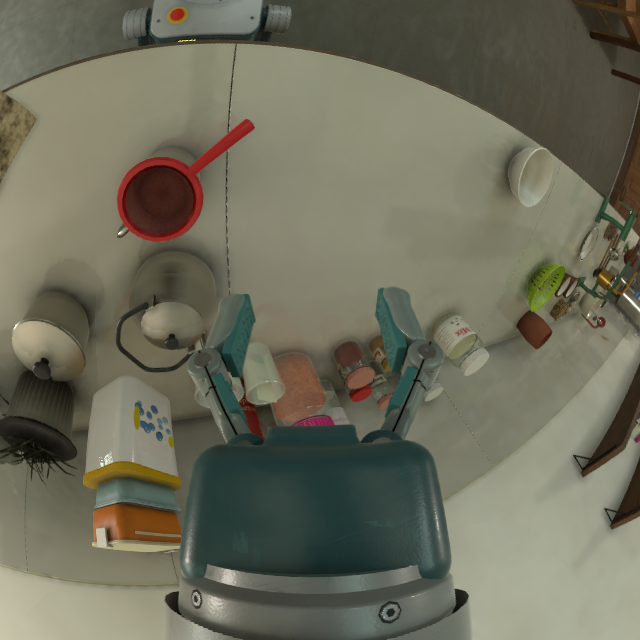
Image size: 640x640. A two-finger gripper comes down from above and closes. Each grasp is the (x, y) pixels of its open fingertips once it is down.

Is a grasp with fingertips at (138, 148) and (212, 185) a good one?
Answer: Yes

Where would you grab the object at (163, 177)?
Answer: [[140, 150], [210, 197]]

